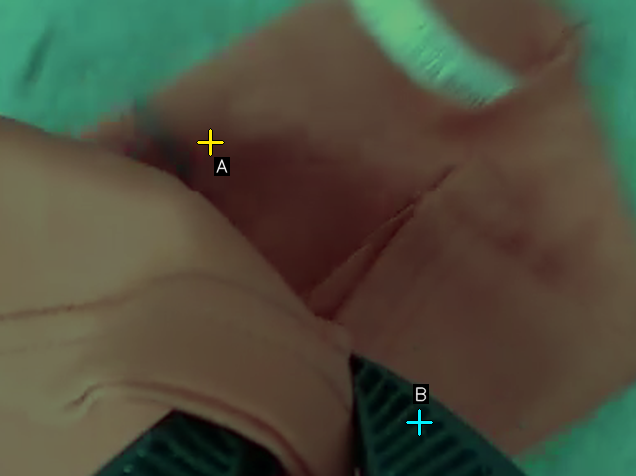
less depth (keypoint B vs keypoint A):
keypoint B
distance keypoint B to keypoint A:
111 millimeters
